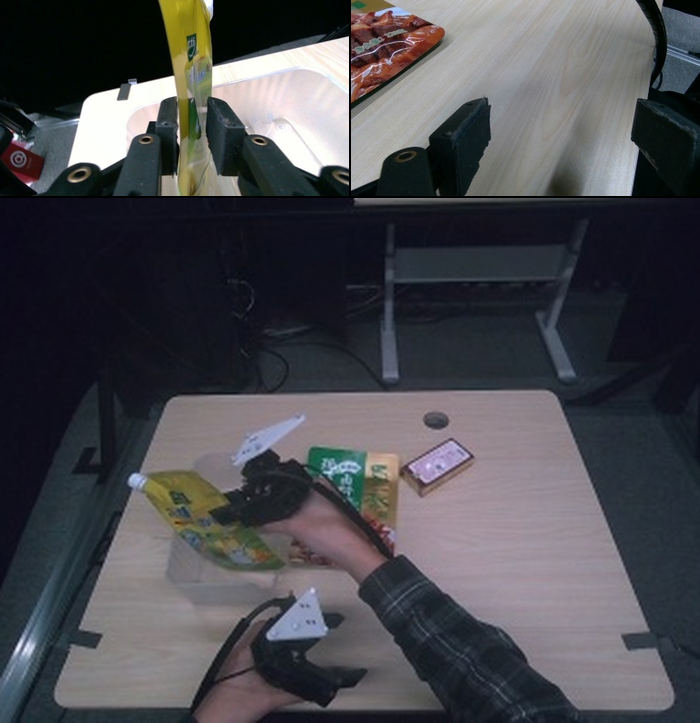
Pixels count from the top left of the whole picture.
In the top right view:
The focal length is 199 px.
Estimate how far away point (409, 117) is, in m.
0.14
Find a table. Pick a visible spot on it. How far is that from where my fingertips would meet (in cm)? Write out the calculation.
Where the fingertips would meet: at (560, 110), depth ≈ 11.4 cm
Table: at (556, 57), depth ≈ 19.3 cm
Ahead = object depth - fingertip depth = 19.3 - 11.4 = 7.9 cm
Right of the fingertips ≈ 0.2 cm
Down from the fingertips ≈ -4.7 cm
Distance = √(ahead² + right² + down²) = √(7.9² + 0.2² + (-4.7)²) = 9.2 cm
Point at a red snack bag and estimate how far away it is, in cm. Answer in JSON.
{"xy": [383, 52], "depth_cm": 16.2}
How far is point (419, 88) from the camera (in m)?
0.16
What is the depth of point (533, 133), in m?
0.15
